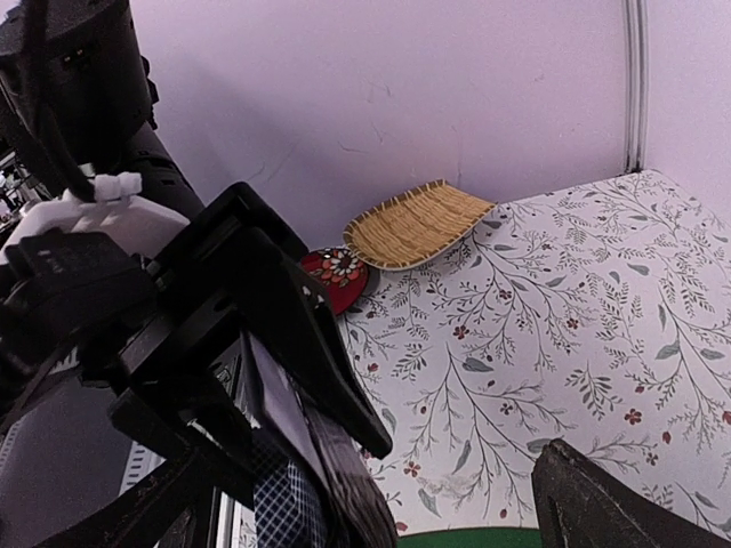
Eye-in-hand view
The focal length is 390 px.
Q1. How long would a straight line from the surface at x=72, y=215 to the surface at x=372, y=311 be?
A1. Roughly 42.6 cm

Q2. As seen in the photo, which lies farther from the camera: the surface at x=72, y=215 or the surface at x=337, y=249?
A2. The surface at x=337, y=249

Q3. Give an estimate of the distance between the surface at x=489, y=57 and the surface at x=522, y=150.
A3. Roughly 17.0 cm

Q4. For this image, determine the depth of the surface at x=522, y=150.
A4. Roughly 60.4 cm

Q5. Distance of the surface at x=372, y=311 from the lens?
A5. Roughly 48.4 cm

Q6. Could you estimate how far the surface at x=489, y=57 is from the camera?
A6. Roughly 51.0 cm

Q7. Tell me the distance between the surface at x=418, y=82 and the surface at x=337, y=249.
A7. Roughly 28.1 cm

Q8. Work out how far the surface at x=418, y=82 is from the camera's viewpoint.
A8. Roughly 53.3 cm

